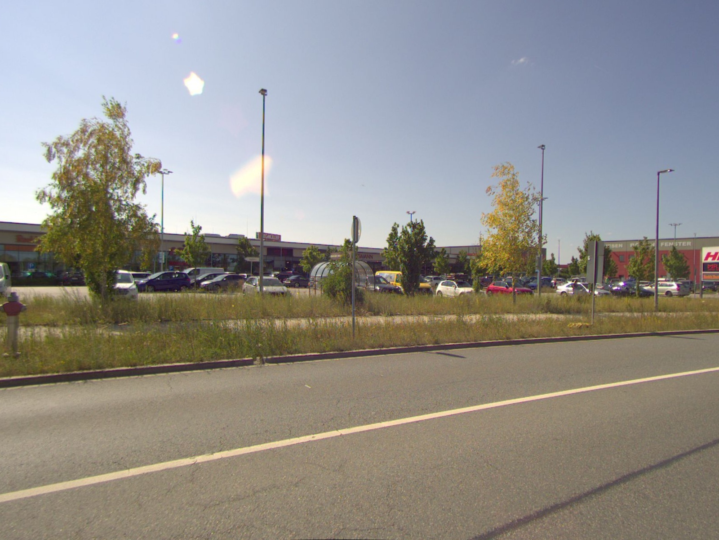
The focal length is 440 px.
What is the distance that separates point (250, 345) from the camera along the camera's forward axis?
28.2 ft

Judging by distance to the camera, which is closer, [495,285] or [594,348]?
[594,348]

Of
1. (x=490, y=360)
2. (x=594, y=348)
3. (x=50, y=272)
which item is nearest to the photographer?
(x=490, y=360)

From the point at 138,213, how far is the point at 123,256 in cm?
134

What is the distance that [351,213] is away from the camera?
10.5 metres

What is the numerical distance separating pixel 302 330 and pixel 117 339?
3.65 metres

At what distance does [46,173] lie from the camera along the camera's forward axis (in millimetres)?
12934

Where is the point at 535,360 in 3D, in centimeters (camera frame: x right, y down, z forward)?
(321, 159, 820)

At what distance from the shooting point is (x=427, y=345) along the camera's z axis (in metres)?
9.76

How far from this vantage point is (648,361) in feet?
27.7

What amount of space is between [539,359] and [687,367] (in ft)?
7.84

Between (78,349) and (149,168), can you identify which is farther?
(149,168)

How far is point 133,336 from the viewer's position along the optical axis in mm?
7632

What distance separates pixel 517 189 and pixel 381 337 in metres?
14.2

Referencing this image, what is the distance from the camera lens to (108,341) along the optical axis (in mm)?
7371

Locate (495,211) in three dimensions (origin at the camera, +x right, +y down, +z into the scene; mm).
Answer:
(6640, -2741, 21959)

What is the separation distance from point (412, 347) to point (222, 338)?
395cm

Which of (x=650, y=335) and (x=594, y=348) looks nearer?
(x=594, y=348)

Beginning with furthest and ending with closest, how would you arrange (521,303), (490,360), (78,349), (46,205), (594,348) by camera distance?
1. (521,303)
2. (46,205)
3. (594,348)
4. (490,360)
5. (78,349)

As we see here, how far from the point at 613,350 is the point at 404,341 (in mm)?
4492

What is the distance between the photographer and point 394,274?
2661cm

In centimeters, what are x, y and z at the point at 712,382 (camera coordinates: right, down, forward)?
(512, 157, 662)

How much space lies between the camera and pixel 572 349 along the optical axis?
9884 millimetres
